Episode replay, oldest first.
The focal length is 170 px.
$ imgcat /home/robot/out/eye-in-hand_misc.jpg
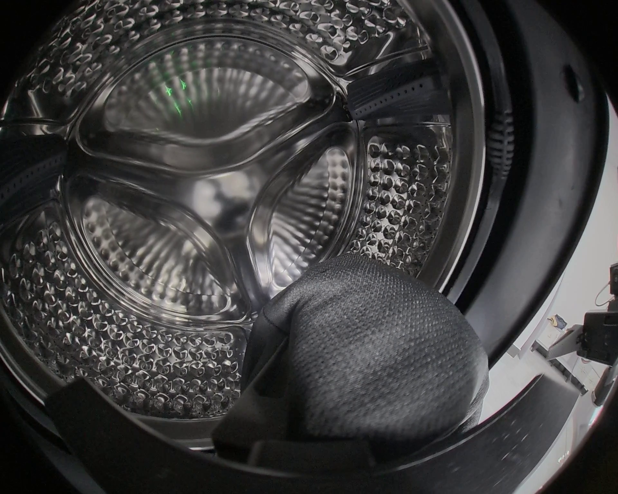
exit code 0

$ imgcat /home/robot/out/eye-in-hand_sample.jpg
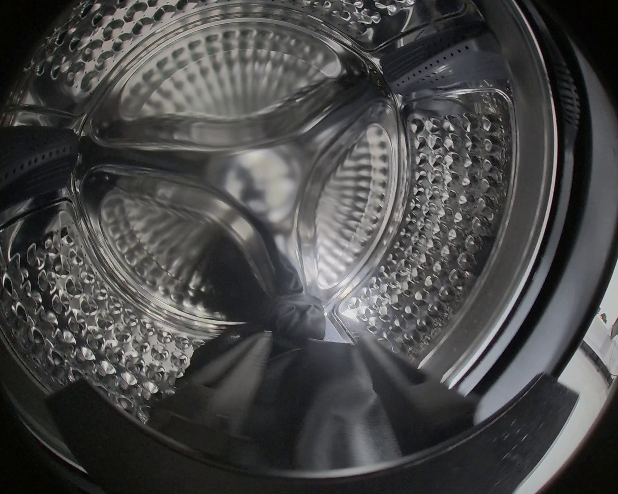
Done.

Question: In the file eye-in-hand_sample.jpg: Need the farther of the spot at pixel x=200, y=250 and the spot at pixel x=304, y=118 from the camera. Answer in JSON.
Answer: {"estimate": "spot at pixel x=200, y=250"}

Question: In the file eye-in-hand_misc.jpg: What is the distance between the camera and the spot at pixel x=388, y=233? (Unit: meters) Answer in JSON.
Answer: {"estimate_m": 0.270}

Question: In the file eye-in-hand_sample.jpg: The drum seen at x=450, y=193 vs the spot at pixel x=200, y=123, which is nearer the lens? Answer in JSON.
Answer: {"estimate": "spot at pixel x=200, y=123"}

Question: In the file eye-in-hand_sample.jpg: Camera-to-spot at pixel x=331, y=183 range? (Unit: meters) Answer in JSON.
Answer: {"estimate_m": 0.218}

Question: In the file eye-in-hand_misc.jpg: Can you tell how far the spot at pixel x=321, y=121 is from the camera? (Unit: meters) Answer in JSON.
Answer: {"estimate_m": 0.218}

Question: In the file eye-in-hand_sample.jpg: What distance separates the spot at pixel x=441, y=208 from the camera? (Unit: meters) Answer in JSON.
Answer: {"estimate_m": 0.212}

